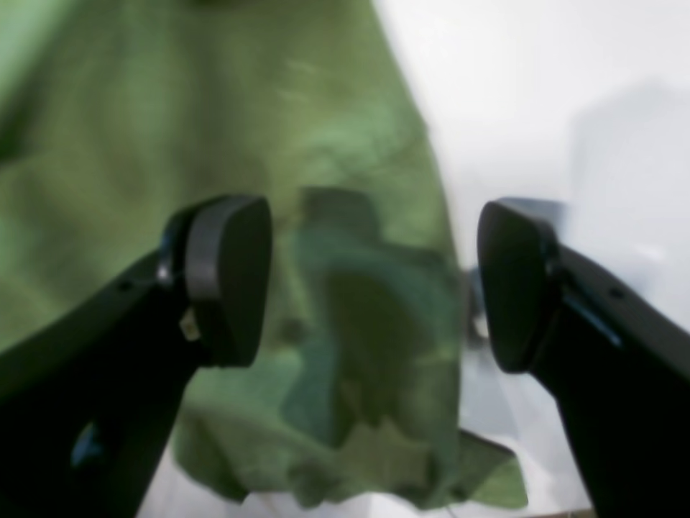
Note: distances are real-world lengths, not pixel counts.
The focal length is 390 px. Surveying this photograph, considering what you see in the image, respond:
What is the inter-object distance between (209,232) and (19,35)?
0.455 ft

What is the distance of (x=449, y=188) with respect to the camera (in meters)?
0.115

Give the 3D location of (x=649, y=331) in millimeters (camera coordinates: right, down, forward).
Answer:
(47, 11, 58)

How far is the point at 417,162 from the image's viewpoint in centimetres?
11.6

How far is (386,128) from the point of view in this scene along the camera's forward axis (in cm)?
11.7

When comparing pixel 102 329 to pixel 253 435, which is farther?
pixel 253 435

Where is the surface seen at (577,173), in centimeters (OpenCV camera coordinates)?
(6.2, -2.3, 10.1)

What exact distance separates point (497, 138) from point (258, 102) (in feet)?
0.257

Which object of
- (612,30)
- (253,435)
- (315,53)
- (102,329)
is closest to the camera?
(102,329)

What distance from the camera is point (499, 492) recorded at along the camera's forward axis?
0.514 ft

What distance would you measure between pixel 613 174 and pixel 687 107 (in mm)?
21

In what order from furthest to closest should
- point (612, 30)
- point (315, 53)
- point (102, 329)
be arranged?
point (315, 53) > point (612, 30) > point (102, 329)

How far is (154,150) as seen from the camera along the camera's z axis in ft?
0.483

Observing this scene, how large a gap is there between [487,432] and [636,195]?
0.100 meters

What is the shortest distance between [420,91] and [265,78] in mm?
53

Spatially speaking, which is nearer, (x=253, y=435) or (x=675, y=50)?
(x=675, y=50)

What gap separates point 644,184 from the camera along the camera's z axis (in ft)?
0.315

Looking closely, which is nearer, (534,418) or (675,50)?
(675,50)

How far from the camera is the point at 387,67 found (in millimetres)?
109

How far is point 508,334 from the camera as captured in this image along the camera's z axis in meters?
0.085

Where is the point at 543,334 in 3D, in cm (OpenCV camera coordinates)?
(3.9, 1.5, 7.6)

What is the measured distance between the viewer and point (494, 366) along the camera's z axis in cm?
13.5

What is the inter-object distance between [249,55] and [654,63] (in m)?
0.112
